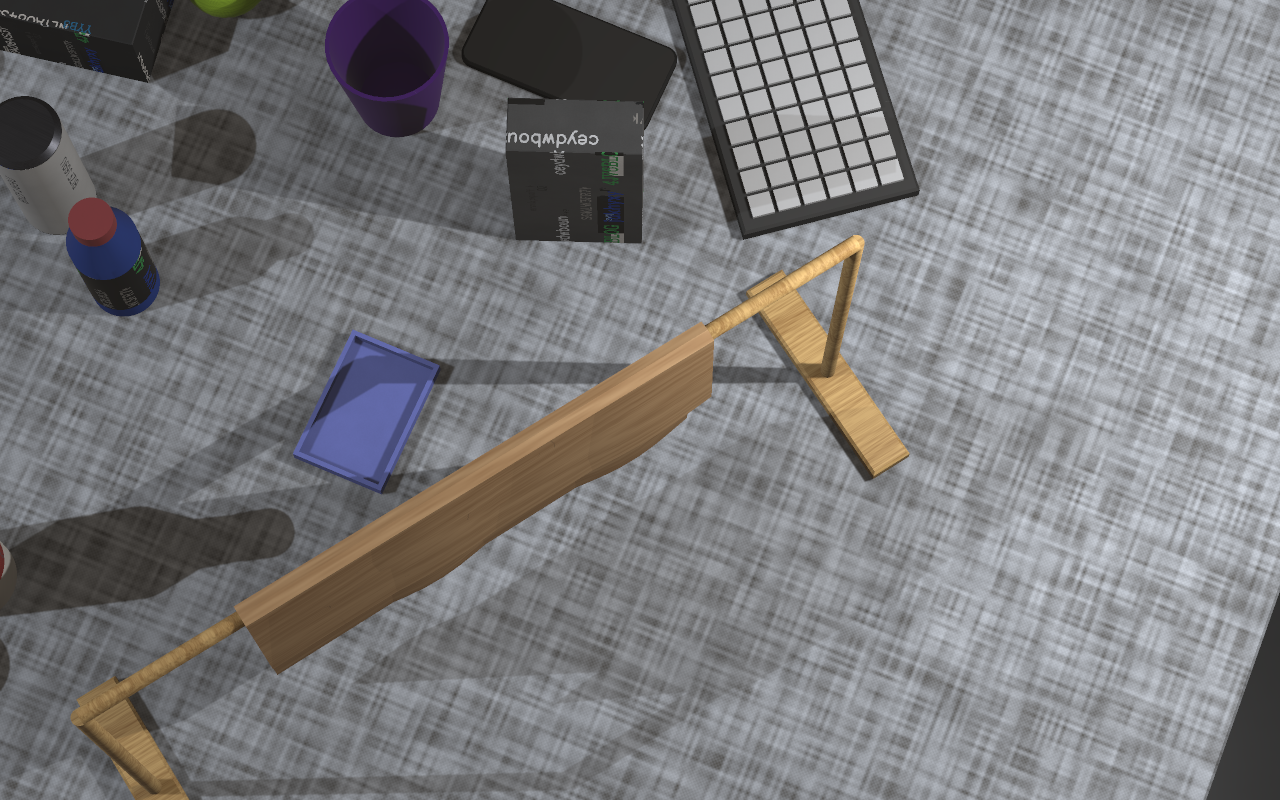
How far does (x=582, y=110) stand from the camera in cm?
181.6

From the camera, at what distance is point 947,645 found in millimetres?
1888

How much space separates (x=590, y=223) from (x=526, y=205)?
0.177 ft

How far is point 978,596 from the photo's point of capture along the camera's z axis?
1.90m

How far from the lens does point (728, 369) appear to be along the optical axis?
6.379 ft

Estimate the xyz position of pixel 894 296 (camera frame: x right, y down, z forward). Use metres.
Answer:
(0.180, -0.073, 1.960)

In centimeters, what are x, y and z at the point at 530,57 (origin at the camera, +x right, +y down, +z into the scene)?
(-7.9, -24.7, 200.3)

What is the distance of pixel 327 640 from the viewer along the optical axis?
1.83 metres

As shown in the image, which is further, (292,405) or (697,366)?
(292,405)

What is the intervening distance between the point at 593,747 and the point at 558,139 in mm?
408

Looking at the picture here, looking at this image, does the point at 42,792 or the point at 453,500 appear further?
the point at 42,792

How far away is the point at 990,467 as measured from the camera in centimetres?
192.4

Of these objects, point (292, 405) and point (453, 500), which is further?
point (292, 405)

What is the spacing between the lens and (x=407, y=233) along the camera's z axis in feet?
6.47

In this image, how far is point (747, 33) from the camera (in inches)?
78.73

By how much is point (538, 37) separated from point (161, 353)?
0.35m

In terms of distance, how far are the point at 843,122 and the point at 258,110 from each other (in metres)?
0.42
